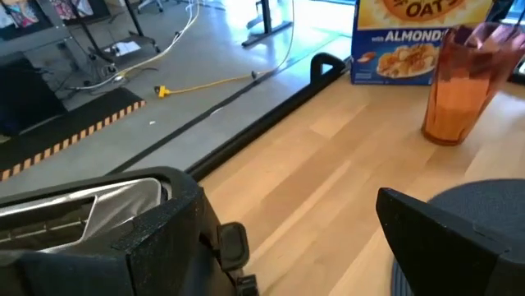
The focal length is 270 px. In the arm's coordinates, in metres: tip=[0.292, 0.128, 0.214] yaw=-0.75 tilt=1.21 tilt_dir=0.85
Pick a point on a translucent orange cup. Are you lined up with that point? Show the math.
Translucent orange cup: pixel (461, 90)
Going straight down, the gripper lands: below the image
Gap right in the image ≈ 0.239 m
Gap up in the image ≈ 0.241 m
Image right, in the arm's axes = (cos(yaw), sin(yaw)) = (cos(-0.75), sin(-0.75)) = (0.732, -0.682)
Image up, in the arm's axes = (-sin(yaw), cos(yaw)) = (0.682, 0.732)
Move = gap right × image right + gap up × image up = 0.239 × (0.732, -0.682) + 0.241 × (0.682, 0.732) = (0.339, 0.013) m
Goal = tip + move = (0.292, 0.128) + (0.339, 0.013) = (0.631, 0.141) m
Length of the move = √(0.339² + 0.013²) = 0.339 m
Lined up (within 0.02 m)? 0.339 ≥ 0.02, so no
